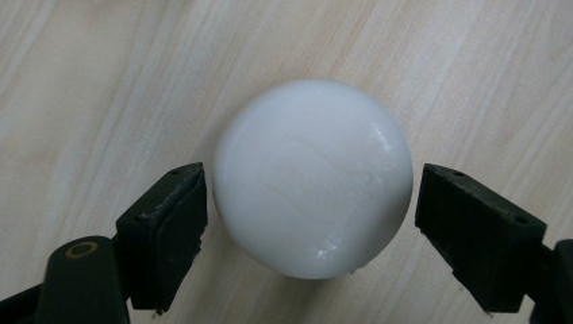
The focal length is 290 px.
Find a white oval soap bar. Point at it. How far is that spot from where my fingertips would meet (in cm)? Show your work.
Where the fingertips would meet: at (313, 178), depth ~ 11.2 cm
White oval soap bar: at (312, 170), depth ~ 9.0 cm
Forward = object depth - fingertip depth = 9.0 - 11.2 = -2.2 cm
Right of the fingertips ~ -0.2 cm
Down from the fingertips ~ -0.4 cm
Straight-line distance = sqrt(forward**2 + right**2 + down**2) = sqrt((-2.2)**2 + (-0.2)**2 + (-0.4)**2) = 2.2 cm
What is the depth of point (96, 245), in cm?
6.3
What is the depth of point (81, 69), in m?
0.12
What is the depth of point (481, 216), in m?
0.07
